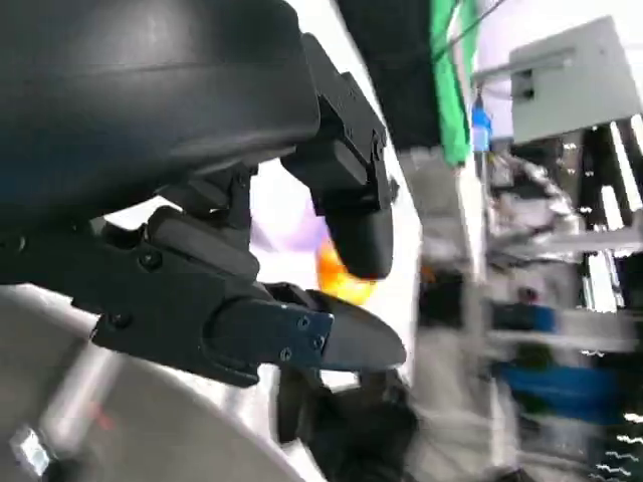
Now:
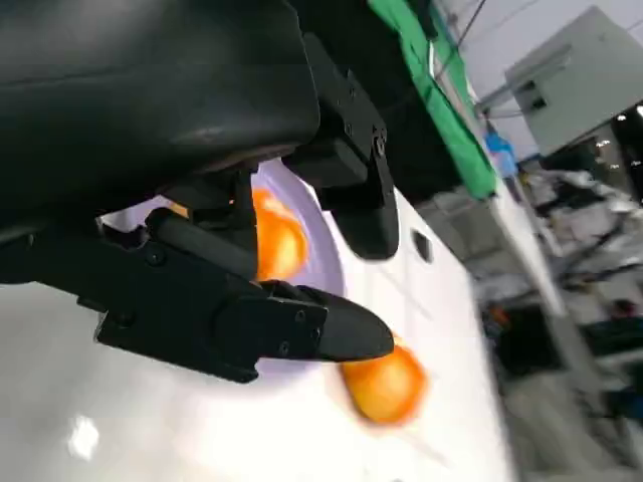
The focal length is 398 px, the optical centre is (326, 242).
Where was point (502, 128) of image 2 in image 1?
[490, 105]
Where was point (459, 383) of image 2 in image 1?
[390, 305]
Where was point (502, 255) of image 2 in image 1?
[449, 221]
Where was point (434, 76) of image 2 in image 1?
[449, 42]
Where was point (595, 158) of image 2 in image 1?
[556, 158]
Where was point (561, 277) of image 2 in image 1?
[489, 255]
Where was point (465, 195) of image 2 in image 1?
[438, 156]
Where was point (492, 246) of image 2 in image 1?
[444, 210]
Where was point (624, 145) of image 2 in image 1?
[585, 153]
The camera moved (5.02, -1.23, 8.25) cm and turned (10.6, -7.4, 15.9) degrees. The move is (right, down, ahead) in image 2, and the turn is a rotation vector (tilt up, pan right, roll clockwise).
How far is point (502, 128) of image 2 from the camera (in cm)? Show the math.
Same point in image 1: (490, 105)
Lens distortion: small
Without the rotation = (490, 105) rotated by (-10.6, 7.4, -15.9) degrees = (507, 131)
Disparity in x = 507 - 502 = 5 px, too small to triangulate
Depth by eye ≈ 197.9 cm
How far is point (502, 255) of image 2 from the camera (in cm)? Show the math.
Same point in image 1: (449, 221)
Lens distortion: small
Without the rotation = (449, 221) rotated by (-10.6, 7.4, -15.9) degrees = (507, 253)
Disparity in x = 507 - 502 = 5 px, too small to triangulate
Depth by eye ≈ 124.5 cm
